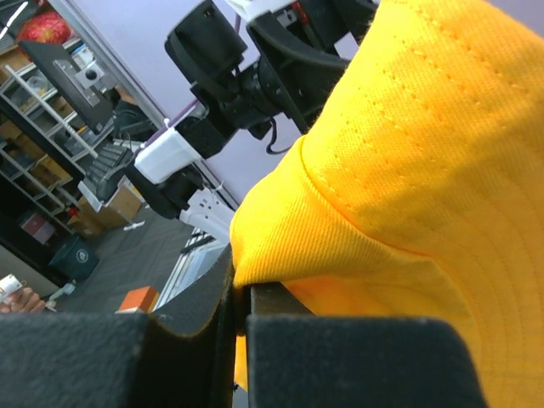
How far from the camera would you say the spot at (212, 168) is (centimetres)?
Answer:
95.8 centimetres.
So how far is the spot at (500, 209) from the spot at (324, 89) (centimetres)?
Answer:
19.1 centimetres.
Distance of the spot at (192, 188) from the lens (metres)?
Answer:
0.638 metres.
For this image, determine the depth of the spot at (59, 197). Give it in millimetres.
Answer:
4147 millimetres.
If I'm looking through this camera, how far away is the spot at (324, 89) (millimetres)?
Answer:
267 millimetres.
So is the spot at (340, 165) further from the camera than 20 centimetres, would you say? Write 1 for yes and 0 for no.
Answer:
0
